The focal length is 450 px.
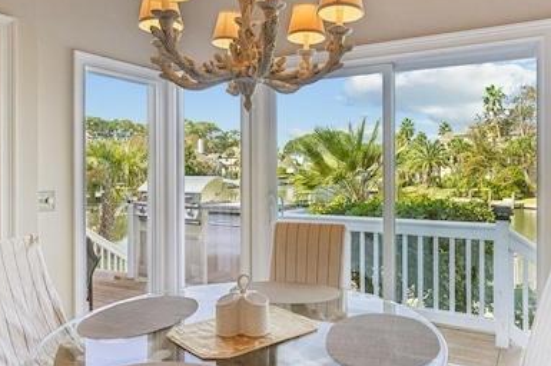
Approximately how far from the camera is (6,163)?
2.67 m

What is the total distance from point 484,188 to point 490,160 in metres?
0.19

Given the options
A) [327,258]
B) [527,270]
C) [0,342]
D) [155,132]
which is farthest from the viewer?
[155,132]

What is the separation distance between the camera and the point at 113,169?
3564 mm

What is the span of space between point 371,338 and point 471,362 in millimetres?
1745

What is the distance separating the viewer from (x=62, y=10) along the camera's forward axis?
9.89 feet

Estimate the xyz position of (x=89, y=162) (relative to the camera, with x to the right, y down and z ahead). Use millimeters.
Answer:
(-1344, -155, 3343)

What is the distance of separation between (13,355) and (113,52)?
2302 millimetres

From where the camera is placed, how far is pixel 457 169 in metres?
2.97

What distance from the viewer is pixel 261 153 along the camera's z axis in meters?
3.44

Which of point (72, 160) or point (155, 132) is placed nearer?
point (72, 160)

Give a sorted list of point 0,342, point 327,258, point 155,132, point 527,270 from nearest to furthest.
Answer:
point 0,342
point 327,258
point 527,270
point 155,132

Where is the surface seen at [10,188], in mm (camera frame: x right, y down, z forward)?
(-1517, 25, 2678)

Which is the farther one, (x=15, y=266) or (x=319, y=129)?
(x=319, y=129)

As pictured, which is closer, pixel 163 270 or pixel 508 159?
pixel 508 159

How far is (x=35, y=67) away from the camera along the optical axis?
2822mm

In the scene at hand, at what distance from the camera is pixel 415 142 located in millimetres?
2996

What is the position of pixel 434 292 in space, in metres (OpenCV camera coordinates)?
(1.22, 0.83, 3.40)

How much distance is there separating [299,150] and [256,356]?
204 centimetres

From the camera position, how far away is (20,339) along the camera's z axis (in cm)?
183

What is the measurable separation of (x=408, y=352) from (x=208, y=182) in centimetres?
260

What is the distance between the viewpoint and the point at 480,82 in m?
2.85

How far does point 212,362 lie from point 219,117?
260 centimetres
